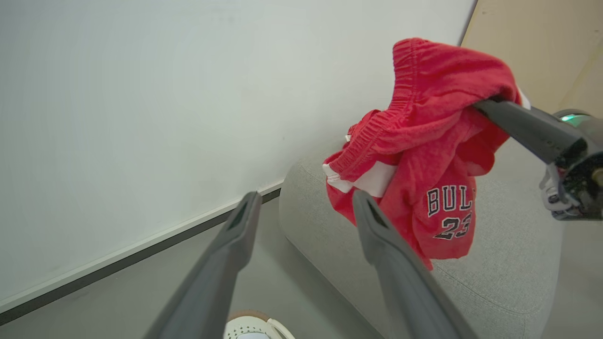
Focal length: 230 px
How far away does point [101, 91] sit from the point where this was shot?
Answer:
17.0 inches
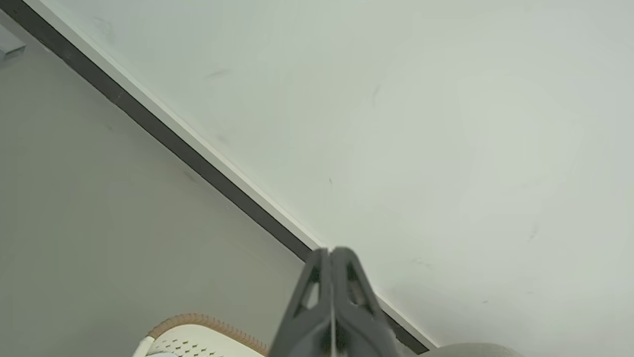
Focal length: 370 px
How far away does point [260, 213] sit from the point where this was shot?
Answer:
31.7 inches
